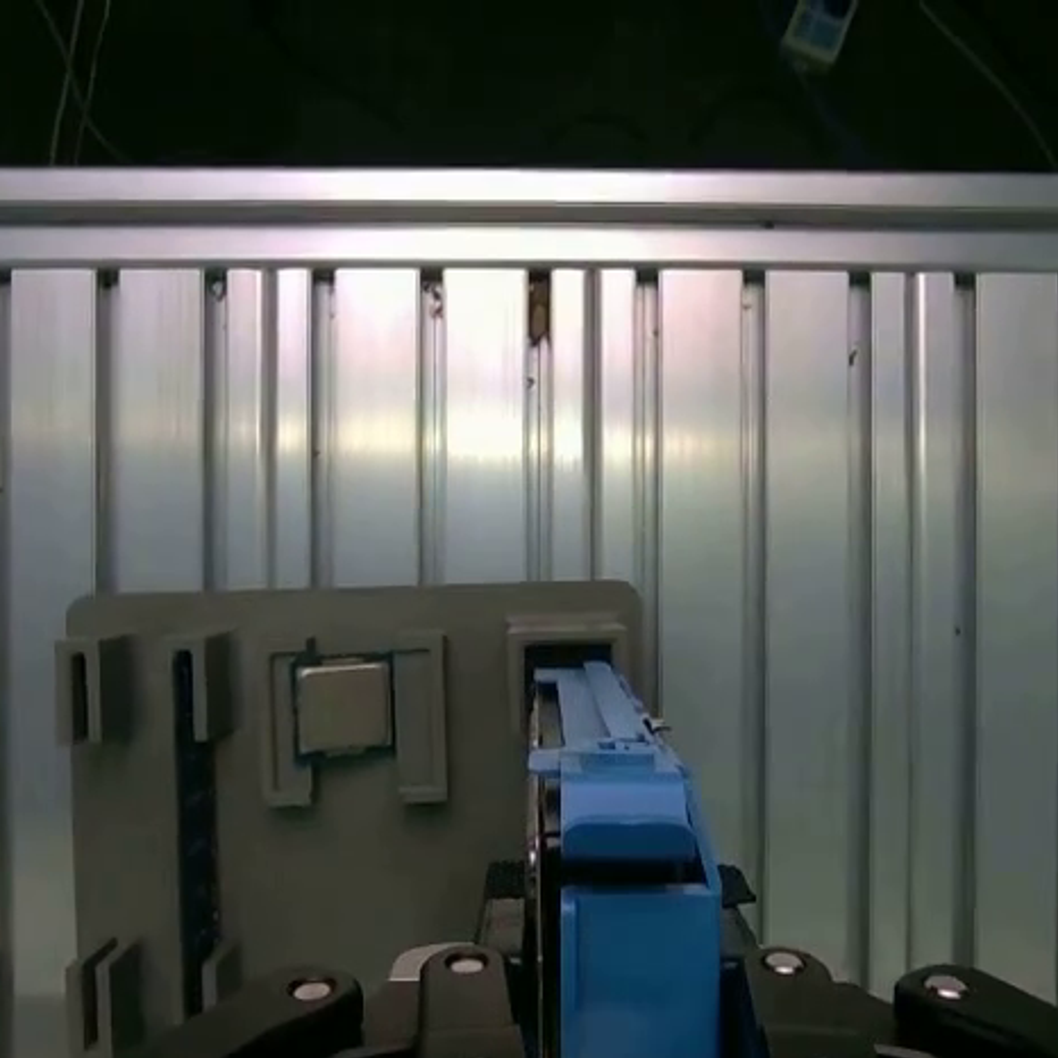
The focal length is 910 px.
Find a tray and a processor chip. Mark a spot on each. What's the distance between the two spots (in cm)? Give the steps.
Tray: pixel (446, 911), depth ≈ 32.5 cm
Processor chip: pixel (348, 711), depth ≈ 31.6 cm
Difference in the image plane ≈ 8.1 cm
Depth difference = 32.5 - 31.6 = 0.9 cm
Straight-line distance = sqrt(difference in the image plane^2 + depth difference^2) = sqrt(8.1^2 + 0.9^2) = 8.1 cm
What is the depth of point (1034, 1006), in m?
0.10
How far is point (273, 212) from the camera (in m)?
0.34
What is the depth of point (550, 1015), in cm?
12.3
